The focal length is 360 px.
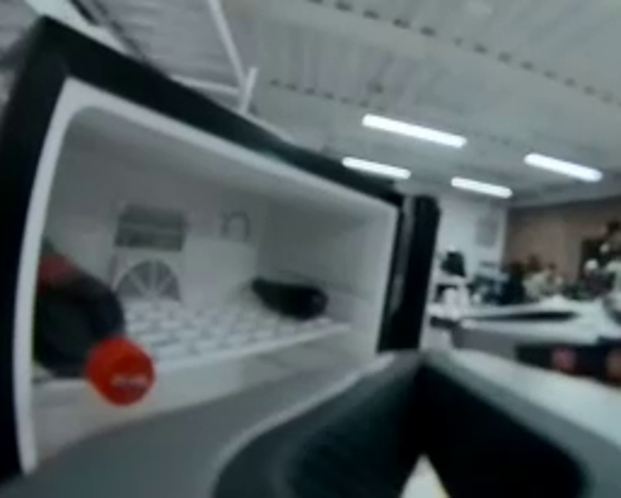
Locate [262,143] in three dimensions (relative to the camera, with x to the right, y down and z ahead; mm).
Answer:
(-36, -73, 255)

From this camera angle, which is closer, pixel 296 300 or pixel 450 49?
pixel 296 300

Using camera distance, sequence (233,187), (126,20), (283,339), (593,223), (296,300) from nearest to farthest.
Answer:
(283,339) < (296,300) < (233,187) < (126,20) < (593,223)

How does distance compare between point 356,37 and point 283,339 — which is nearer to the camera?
point 283,339

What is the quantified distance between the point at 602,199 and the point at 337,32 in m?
4.091

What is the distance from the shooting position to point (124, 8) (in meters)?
1.254

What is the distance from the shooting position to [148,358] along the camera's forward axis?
176 mm

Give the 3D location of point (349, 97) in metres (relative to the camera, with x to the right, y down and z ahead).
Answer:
(0.419, -1.853, 4.240)

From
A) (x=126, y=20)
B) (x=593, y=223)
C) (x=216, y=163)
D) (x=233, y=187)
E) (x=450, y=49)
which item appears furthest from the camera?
(x=593, y=223)

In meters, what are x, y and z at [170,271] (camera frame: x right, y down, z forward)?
(-0.168, 0.030, 0.452)

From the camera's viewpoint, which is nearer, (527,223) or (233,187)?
(233,187)

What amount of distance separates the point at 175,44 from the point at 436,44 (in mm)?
2034

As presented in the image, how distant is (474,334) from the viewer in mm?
217

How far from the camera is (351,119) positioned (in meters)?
4.486

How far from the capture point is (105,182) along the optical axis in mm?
374

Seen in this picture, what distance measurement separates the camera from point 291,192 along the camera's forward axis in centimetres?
37.2

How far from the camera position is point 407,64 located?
117.52 inches

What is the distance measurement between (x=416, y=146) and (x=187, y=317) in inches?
173.82

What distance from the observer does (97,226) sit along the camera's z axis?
0.380 m

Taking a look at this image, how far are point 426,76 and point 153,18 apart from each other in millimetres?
2658

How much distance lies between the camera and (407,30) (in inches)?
97.04

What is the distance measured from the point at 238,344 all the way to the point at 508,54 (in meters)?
3.109

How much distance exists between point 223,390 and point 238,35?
11.815 ft
